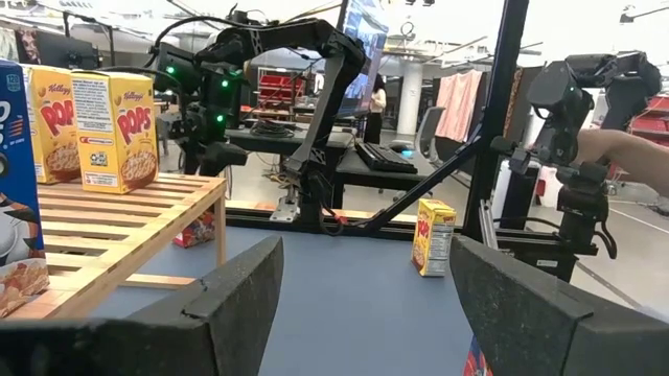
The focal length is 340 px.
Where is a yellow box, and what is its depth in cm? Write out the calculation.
Pixel: (435, 222)
Edges: (427, 275), (438, 201)
Span in the image = √((438 - 427)² + (275 - 201)²) = 75 px
Actual span ≈ 13.0 cm
Depth = focal length · actual span / span in the image = 340 · 13.0 / 75 = 58.9 cm
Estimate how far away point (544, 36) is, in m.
3.910
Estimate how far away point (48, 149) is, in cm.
35.9
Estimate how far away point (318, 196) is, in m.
0.733
